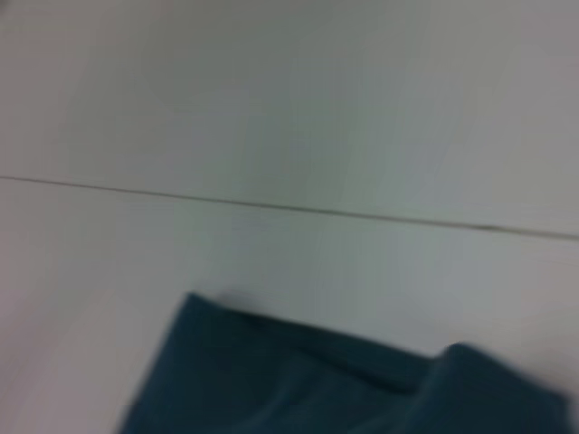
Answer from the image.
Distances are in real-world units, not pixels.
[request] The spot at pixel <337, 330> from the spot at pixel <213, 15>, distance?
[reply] 44 centimetres
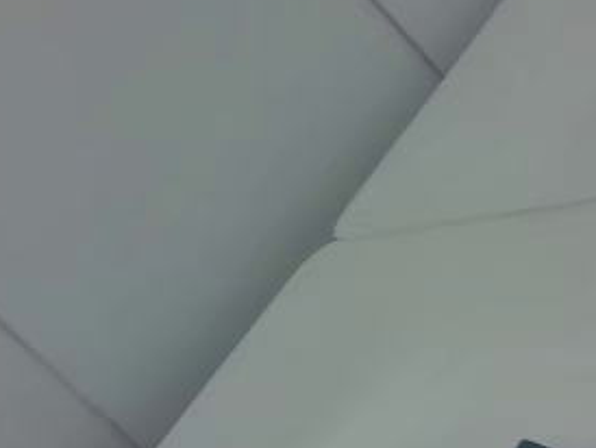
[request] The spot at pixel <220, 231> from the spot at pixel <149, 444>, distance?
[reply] 17 centimetres
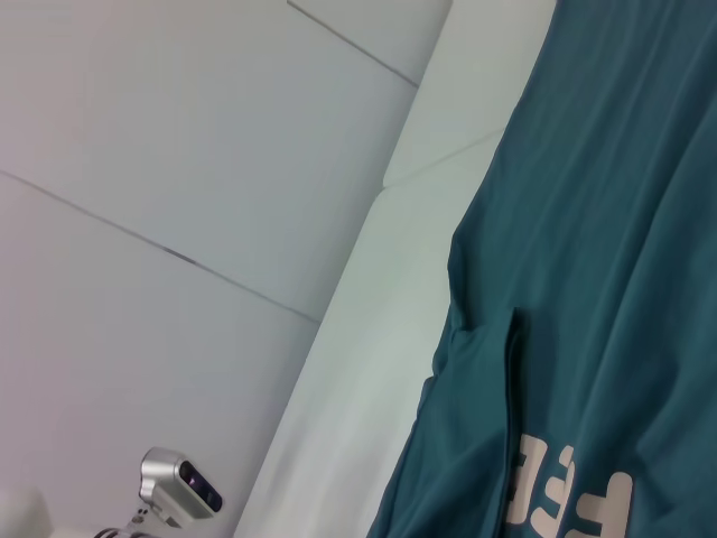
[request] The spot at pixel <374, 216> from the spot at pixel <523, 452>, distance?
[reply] 56 centimetres
